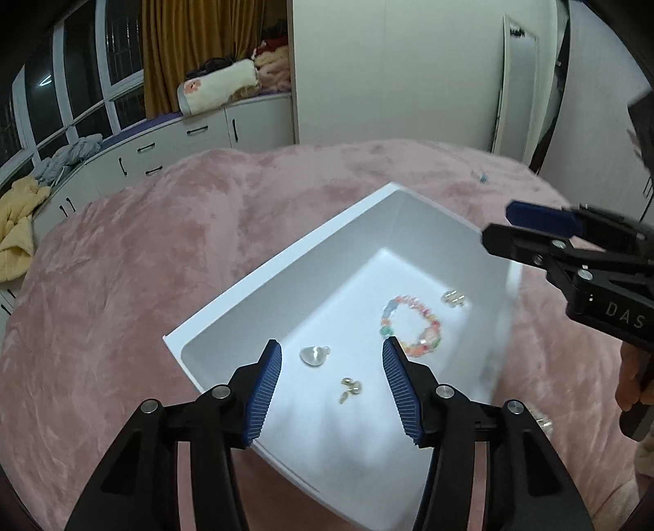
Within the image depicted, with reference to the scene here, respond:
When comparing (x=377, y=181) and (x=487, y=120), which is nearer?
(x=377, y=181)

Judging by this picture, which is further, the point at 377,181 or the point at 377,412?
the point at 377,181

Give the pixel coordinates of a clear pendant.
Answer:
[314, 354]

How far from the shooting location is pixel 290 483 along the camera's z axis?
159 mm

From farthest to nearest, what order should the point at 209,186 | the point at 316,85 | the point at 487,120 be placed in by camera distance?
the point at 487,120 > the point at 316,85 > the point at 209,186

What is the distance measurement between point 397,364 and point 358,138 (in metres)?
1.217

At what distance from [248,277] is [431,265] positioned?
241 mm

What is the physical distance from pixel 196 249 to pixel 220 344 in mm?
175

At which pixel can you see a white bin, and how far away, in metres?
[286,262], 0.184 metres

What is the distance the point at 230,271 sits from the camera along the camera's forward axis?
12.00 inches

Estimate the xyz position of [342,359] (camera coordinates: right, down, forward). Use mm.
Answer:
(13, 77, 242)

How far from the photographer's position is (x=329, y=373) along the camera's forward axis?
0.761 ft

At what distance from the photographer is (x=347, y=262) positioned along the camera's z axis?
0.891 ft

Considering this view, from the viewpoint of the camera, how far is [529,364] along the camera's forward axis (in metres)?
0.232

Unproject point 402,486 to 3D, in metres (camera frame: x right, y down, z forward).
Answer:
(0.064, 0.180, 0.159)

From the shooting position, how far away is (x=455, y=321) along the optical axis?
0.278 metres

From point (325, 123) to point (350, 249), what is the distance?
3.250ft

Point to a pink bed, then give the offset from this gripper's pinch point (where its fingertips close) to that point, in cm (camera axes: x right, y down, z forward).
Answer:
(164, 245), offset (-21.5, -8.2, 14.3)

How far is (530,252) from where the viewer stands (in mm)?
95

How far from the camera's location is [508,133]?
3.652 feet
